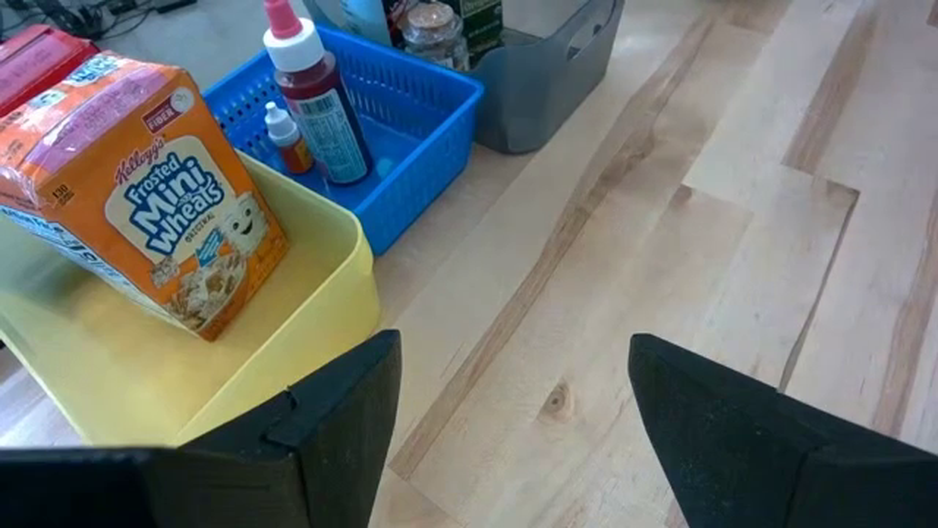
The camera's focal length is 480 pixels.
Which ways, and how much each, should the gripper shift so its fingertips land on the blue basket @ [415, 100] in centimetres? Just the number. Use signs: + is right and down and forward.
[-4.7, -5.3, 21.9]
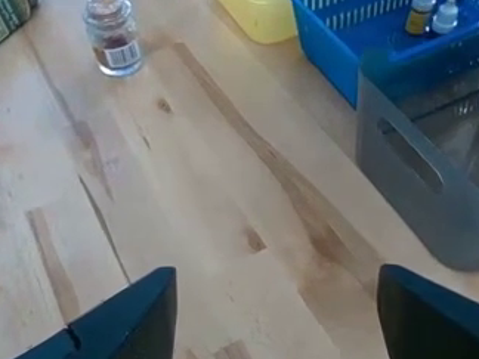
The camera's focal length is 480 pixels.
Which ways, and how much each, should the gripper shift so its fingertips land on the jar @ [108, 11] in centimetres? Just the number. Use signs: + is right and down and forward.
[-11.5, -7.0, 30.6]
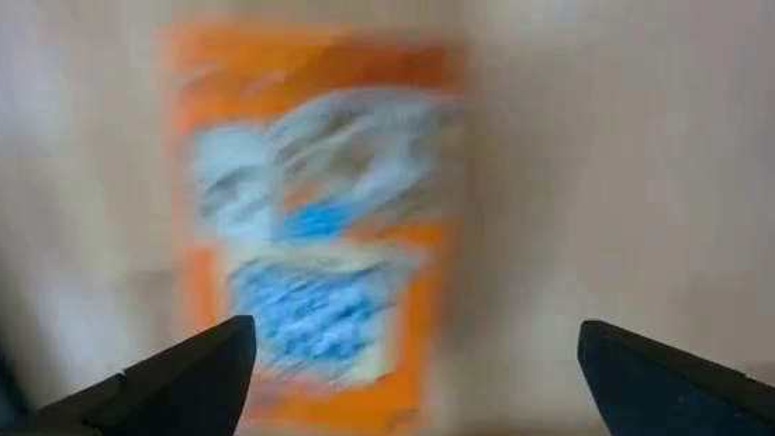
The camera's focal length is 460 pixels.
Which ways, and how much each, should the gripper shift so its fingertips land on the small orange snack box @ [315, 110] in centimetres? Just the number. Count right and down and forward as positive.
[-2.6, -5.1, 2.2]
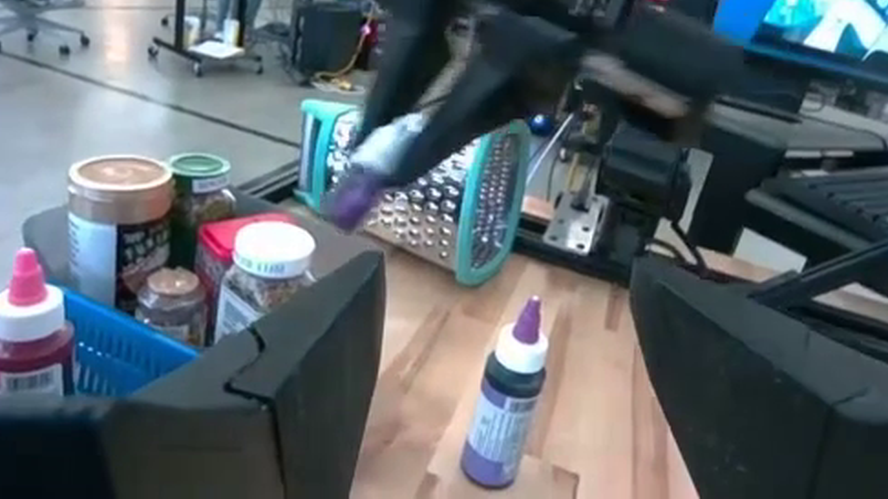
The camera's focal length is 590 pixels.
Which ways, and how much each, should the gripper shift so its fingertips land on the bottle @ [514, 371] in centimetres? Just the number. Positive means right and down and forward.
[2.0, 15.3, 16.7]
